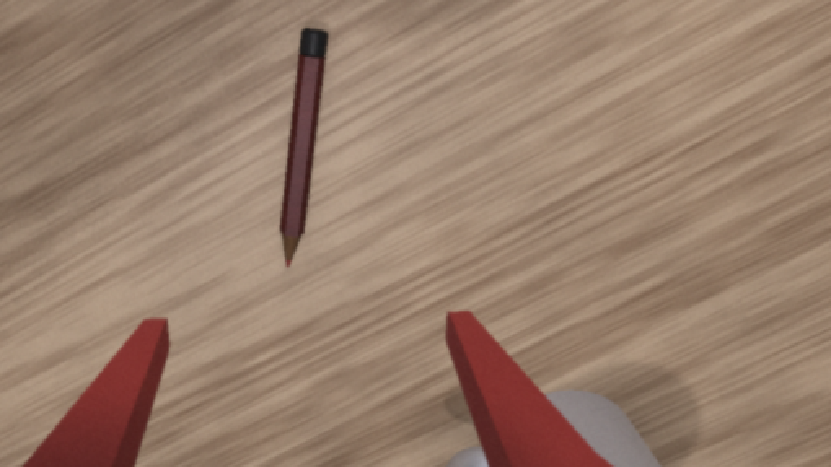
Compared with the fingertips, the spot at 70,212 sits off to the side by 97 millimetres left.
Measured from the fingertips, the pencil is 152 millimetres away.
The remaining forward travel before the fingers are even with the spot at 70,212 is 161 millimetres.
